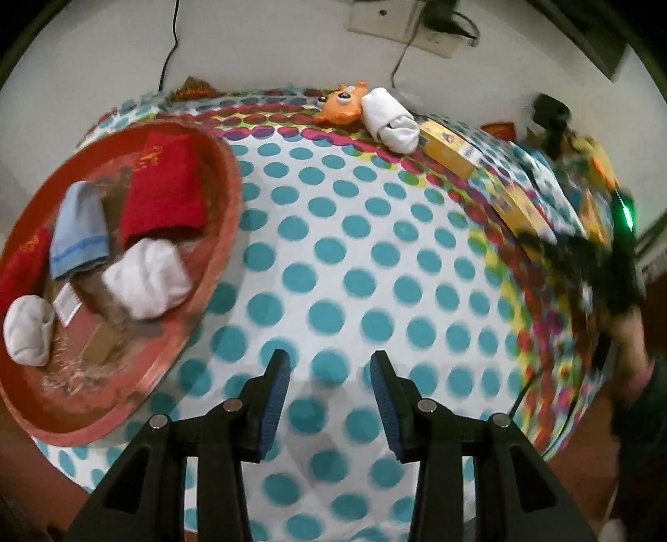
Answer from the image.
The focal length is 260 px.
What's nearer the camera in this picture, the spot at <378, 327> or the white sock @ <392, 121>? the spot at <378, 327>
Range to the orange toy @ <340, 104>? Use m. 0.235 m
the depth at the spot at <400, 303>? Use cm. 18.1 cm
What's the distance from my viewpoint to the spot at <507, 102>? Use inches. 11.7 in
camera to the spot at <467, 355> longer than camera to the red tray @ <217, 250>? yep
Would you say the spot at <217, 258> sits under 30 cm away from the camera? yep
